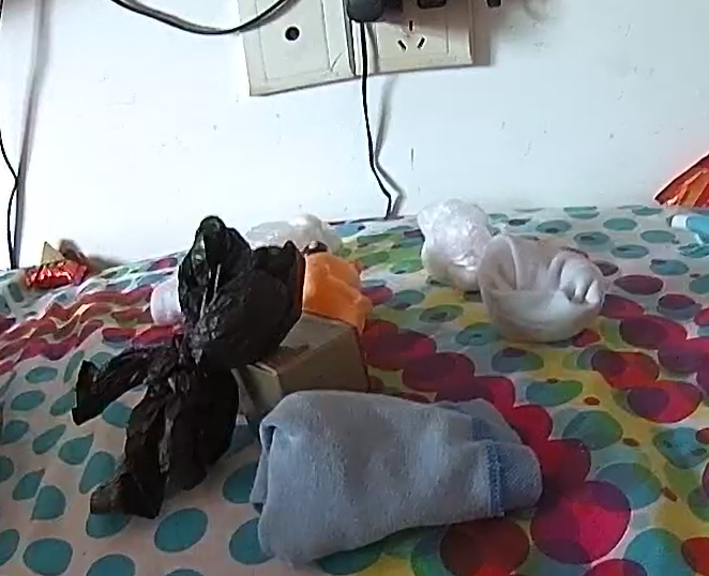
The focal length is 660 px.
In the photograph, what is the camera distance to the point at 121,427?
324mm

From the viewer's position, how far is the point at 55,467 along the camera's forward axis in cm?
31.1

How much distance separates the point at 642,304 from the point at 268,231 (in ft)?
0.765

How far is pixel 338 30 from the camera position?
1.539 feet

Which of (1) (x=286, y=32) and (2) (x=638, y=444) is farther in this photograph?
(1) (x=286, y=32)

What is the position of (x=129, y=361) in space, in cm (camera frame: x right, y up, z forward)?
(-9.5, -2.5, 26.6)

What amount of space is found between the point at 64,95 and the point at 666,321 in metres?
0.521

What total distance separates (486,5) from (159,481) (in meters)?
0.376

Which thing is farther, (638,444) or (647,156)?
(647,156)

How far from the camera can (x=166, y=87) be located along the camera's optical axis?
1.709 ft

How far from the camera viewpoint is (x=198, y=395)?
0.852 ft

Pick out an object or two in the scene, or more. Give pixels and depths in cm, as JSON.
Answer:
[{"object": "black bag", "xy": [186, 368], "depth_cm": 25.9}, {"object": "light blue sock", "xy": [382, 472], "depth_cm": 20.7}, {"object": "wall socket", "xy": [417, 42], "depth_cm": 46.1}]

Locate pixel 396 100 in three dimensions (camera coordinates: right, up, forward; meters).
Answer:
(0.025, 0.143, 0.491)

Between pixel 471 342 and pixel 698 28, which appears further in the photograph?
pixel 698 28

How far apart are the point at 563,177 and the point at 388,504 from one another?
13.99 inches

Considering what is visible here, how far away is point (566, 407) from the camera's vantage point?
25.6cm

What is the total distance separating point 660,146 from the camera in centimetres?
45.8

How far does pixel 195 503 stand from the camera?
0.263 m
